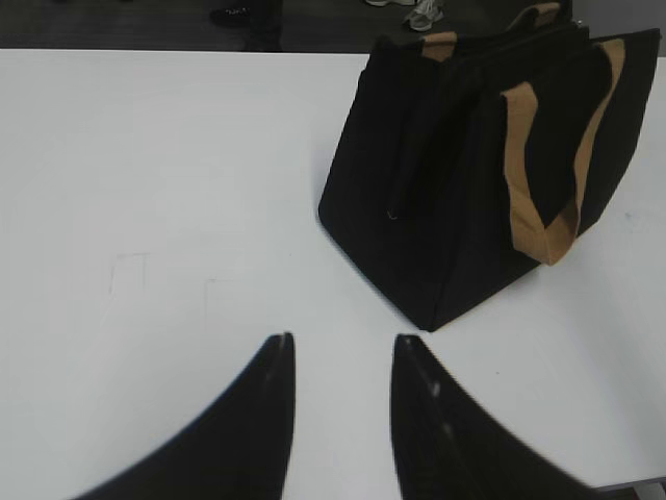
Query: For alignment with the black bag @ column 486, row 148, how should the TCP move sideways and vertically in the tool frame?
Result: The move is 86 mm right and 15 mm up.
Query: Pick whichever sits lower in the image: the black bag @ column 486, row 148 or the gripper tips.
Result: In the image, the gripper tips appear lower than the black bag @ column 486, row 148.
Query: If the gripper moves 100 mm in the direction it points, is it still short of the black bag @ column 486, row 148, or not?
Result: yep
